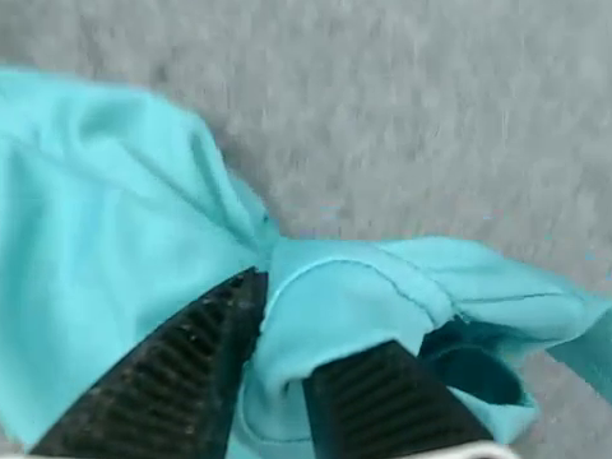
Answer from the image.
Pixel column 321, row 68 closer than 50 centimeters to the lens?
yes
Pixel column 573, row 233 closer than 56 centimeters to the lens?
yes
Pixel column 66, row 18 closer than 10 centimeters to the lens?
no
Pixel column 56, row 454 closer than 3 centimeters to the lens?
no
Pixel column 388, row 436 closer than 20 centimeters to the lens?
yes
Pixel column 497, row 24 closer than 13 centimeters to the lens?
no
